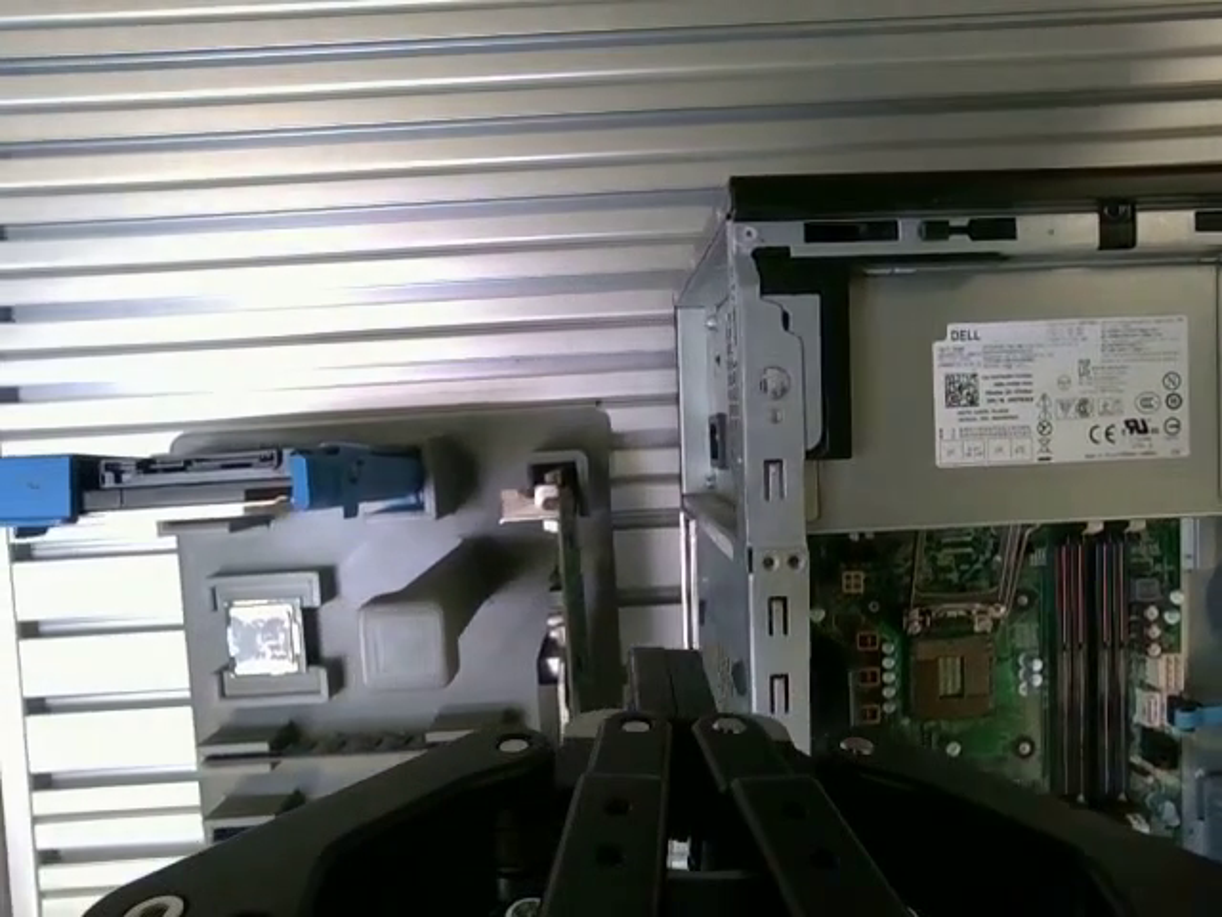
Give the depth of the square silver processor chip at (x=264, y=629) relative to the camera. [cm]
36 centimetres

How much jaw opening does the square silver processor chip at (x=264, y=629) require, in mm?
36 millimetres

